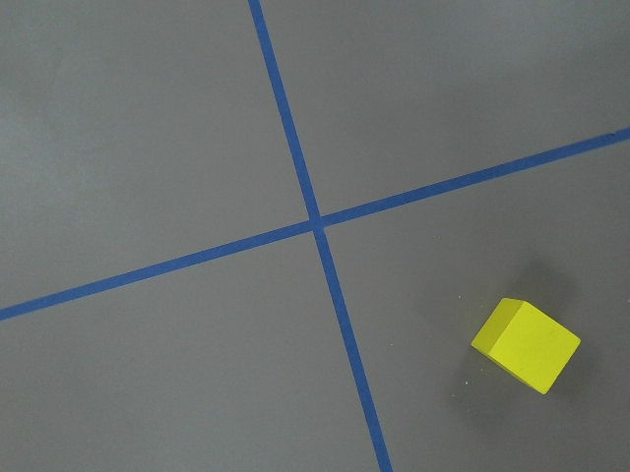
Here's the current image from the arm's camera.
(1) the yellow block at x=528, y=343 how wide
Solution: 65 millimetres
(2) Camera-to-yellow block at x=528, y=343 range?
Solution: 331 millimetres
